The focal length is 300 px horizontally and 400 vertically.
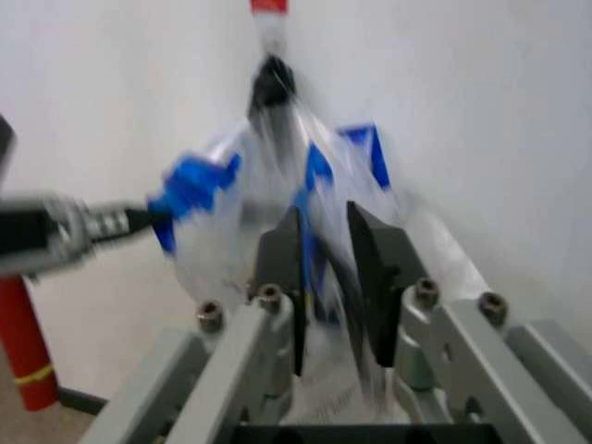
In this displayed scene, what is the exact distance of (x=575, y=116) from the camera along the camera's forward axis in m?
0.355

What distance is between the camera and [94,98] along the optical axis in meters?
0.573

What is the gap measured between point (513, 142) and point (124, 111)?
0.626 meters

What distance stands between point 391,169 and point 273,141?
0.567 feet

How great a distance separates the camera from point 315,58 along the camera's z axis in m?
0.430

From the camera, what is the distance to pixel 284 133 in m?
0.422

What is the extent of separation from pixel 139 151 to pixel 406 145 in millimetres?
475

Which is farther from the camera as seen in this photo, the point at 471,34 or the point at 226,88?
the point at 226,88

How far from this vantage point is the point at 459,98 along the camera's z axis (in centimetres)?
38.7

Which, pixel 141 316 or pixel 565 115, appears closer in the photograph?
pixel 565 115

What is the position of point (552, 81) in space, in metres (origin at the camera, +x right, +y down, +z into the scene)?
(0.307, -0.124, 0.354)

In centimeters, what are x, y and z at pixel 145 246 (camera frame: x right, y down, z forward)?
(-30.7, 3.8, 62.5)

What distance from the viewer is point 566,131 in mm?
361

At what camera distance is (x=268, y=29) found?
439 millimetres

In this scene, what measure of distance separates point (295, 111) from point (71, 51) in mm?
463

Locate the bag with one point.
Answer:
(314, 176)

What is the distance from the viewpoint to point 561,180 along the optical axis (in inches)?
14.75
